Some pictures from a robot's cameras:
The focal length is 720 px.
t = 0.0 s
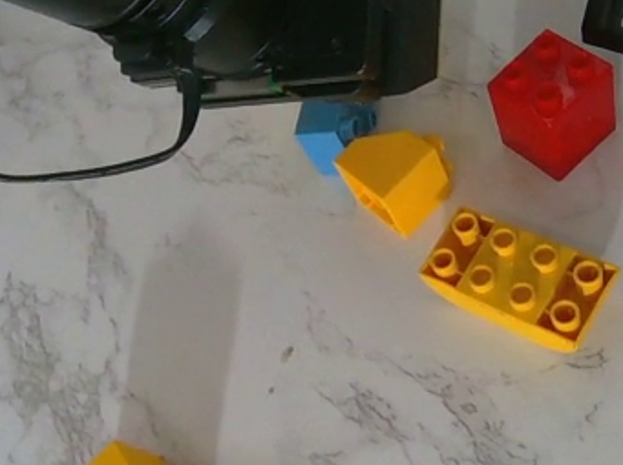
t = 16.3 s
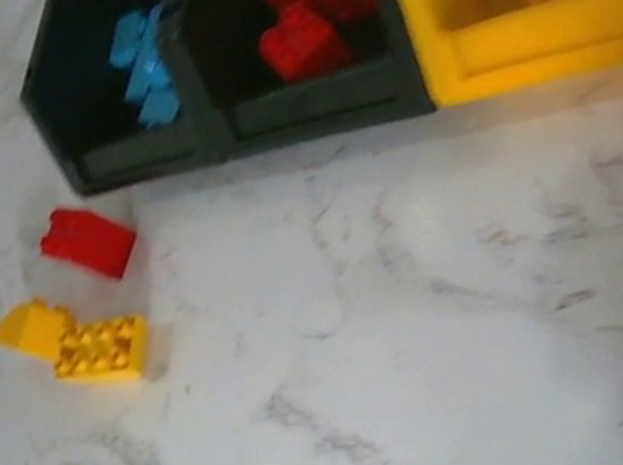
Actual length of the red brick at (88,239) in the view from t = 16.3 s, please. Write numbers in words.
Two inches.

